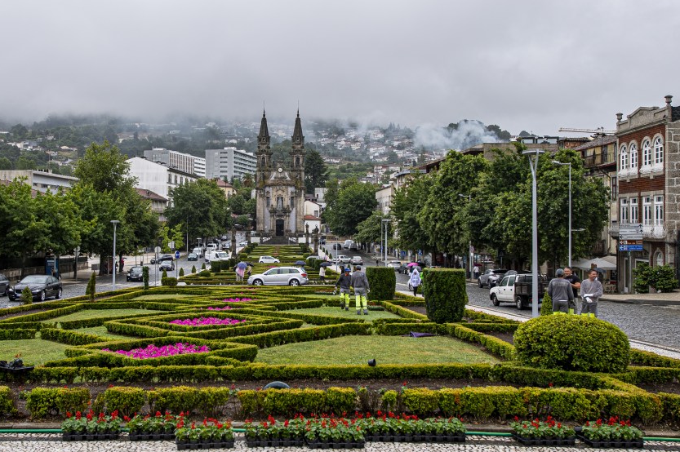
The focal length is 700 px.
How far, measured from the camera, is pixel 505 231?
4357cm

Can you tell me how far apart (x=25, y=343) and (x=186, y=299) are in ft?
37.6

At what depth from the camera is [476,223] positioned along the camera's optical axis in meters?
48.8

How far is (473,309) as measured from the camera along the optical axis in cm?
3023

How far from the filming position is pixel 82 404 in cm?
1133

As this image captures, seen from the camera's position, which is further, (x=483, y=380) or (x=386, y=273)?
(x=386, y=273)

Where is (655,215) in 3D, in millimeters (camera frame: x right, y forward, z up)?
(18659, 41799, 607)

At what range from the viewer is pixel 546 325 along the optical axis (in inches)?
537

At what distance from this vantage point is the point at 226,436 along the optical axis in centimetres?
1023

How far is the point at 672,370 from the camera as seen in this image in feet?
46.0

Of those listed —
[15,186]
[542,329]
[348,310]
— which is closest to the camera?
[542,329]

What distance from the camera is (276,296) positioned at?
31955mm

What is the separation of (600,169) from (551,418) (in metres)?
44.6

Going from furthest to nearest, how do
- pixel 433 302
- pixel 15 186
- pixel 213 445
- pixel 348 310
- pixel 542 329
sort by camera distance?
pixel 15 186
pixel 348 310
pixel 433 302
pixel 542 329
pixel 213 445

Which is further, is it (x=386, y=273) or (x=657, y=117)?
(x=657, y=117)

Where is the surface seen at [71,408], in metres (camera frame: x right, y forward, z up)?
(-4.30, 11.26, -2.92)

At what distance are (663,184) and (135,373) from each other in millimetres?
35619

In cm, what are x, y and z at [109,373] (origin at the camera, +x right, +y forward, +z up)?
(-452, 1380, -289)

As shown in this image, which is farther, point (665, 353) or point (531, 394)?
point (665, 353)

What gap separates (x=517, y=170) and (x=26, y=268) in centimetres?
3804

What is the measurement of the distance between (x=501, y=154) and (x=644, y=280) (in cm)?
1363

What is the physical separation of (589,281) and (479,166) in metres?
38.2

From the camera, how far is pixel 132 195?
71.7m
